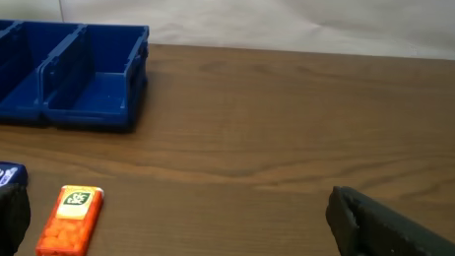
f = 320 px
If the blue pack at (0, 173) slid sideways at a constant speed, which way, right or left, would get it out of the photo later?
right

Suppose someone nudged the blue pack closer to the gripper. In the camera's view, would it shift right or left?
right

